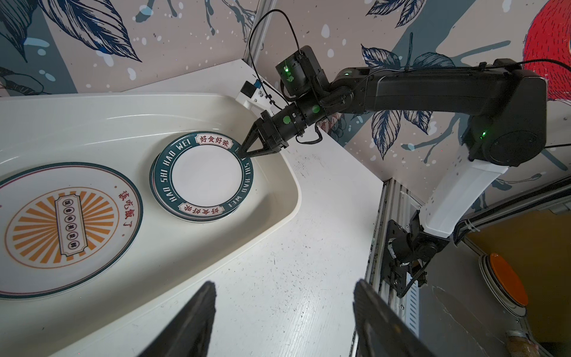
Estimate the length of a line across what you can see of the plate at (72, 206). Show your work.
True span ≈ 17.6 cm
Opposite edges: (71, 162), (71, 287)
Apparent span = 287 - 162 = 125 px
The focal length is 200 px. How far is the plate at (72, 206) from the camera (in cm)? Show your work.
Distance = focal length × true span / apparent span = 200 × 17.6 / 125 = 28.2 cm
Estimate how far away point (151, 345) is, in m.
0.061
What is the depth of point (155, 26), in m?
0.459
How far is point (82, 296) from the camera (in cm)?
26.6
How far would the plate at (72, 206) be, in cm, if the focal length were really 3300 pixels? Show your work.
Distance = focal length × true span / apparent span = 3300 × 17.6 / 125 = 464.6 cm
